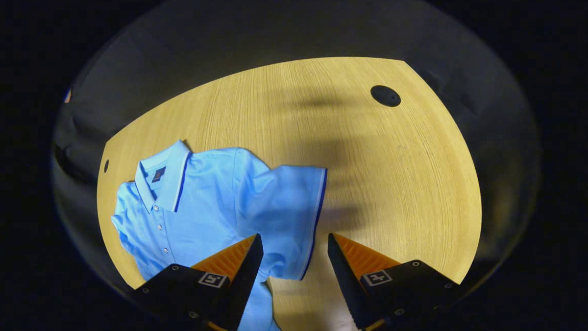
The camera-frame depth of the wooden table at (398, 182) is 16cm.
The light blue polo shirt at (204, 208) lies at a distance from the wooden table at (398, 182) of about 25cm.
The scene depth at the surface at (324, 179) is 18cm.
